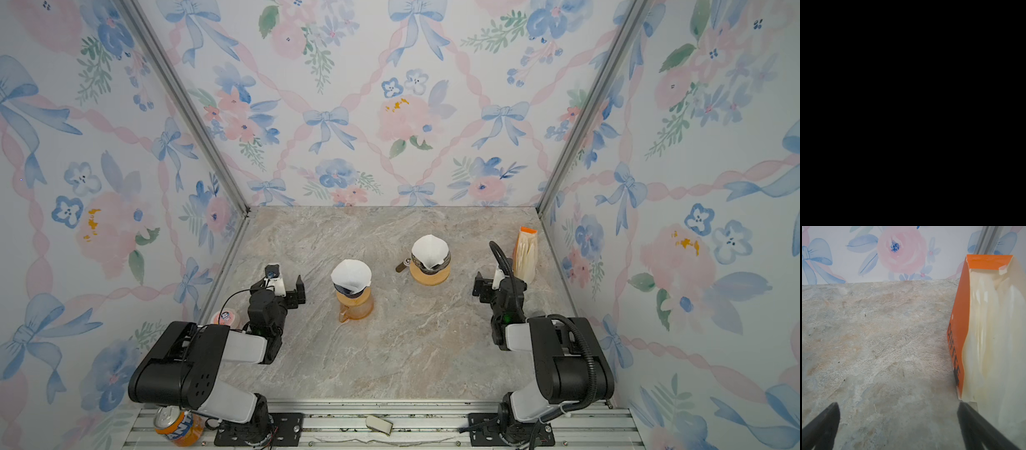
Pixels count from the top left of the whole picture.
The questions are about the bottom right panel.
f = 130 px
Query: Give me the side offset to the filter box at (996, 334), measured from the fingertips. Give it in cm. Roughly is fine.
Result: right 9 cm
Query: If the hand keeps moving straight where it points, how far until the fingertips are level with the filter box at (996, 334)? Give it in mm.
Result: about 45 mm
